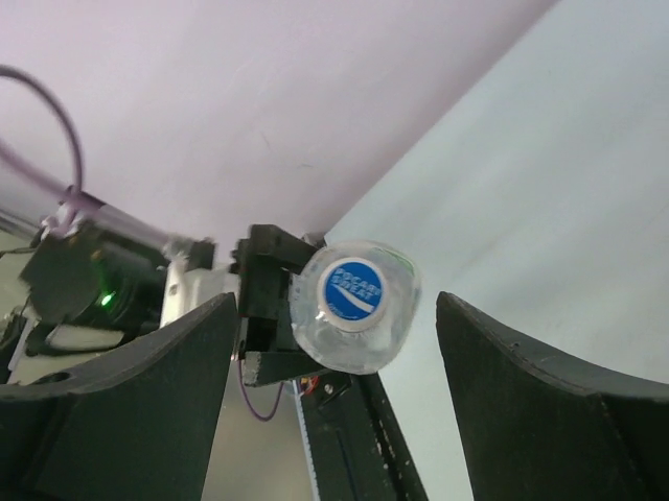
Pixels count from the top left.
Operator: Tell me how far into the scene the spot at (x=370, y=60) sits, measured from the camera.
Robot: 75.6 centimeters
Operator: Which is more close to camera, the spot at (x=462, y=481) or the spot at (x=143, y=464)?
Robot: the spot at (x=143, y=464)
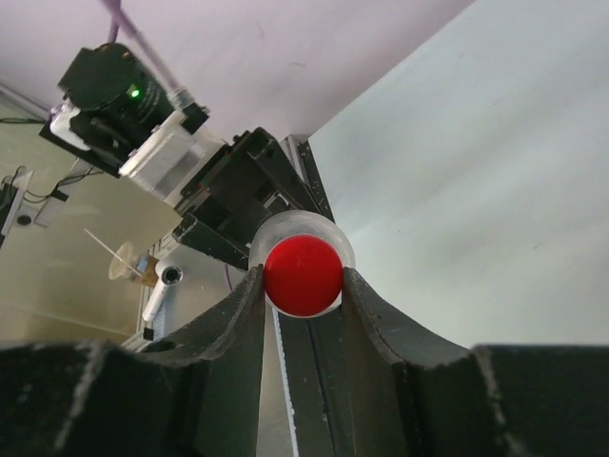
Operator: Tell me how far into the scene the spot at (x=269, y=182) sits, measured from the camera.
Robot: 28.9 centimeters
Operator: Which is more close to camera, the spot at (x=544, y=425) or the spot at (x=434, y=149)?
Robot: the spot at (x=544, y=425)
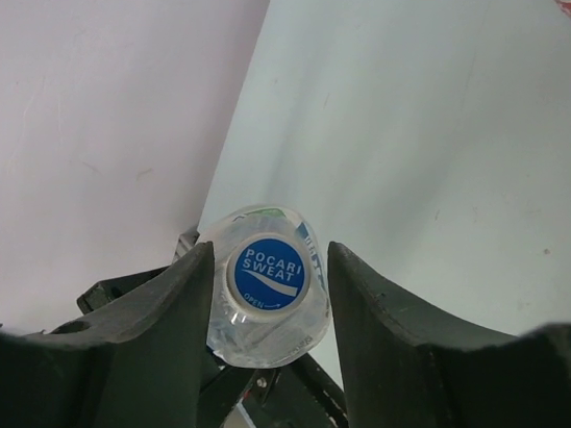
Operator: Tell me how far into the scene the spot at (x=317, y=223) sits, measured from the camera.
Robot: 56.2 centimeters
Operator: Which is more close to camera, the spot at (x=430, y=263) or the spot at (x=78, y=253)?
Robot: the spot at (x=430, y=263)
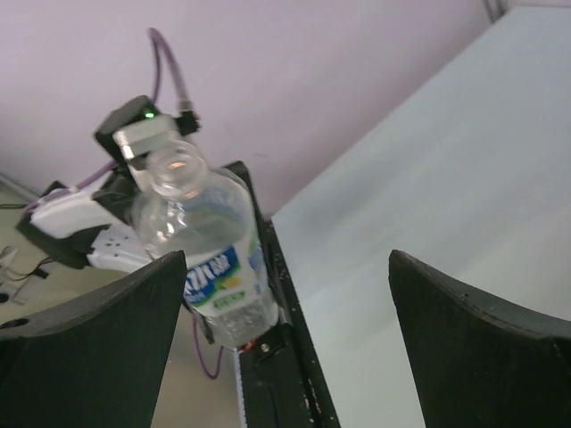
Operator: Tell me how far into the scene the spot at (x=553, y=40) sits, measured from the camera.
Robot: 59.8 centimeters
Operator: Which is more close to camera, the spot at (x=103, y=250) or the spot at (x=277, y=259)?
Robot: the spot at (x=103, y=250)
